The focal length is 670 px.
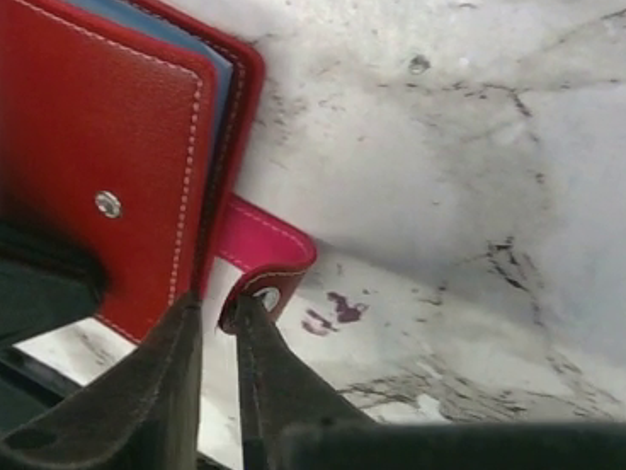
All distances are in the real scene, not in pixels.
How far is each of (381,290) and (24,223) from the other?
0.11 meters

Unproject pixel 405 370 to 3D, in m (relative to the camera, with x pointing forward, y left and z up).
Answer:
(0.176, -0.024, -0.035)

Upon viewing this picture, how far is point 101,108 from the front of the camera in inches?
6.02

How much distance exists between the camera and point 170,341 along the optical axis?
0.365 ft

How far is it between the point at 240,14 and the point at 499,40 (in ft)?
0.18

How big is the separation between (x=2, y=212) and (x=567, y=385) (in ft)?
0.54

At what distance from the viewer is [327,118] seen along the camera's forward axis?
0.15 metres

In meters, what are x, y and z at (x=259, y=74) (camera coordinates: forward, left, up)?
(0.150, 0.012, 0.036)

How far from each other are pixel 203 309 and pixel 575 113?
0.12 metres

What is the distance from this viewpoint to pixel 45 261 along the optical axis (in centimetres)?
17.7

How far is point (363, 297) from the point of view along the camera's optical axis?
17.1cm

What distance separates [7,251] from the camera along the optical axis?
170mm

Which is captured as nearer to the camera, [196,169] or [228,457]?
[196,169]

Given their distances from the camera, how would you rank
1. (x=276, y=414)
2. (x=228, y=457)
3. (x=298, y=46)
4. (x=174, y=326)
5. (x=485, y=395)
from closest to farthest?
1. (x=276, y=414)
2. (x=174, y=326)
3. (x=298, y=46)
4. (x=485, y=395)
5. (x=228, y=457)

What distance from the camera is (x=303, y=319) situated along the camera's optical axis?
0.18m

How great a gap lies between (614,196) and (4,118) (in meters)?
0.15

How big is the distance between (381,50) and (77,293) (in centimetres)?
10.5

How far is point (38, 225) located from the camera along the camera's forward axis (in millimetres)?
193

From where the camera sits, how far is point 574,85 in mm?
123

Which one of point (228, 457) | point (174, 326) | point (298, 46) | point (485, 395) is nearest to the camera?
point (174, 326)

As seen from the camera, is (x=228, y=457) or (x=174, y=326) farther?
(x=228, y=457)

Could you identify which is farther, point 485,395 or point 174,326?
point 485,395

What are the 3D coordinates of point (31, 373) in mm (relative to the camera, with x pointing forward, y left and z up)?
(286, 125, -62)
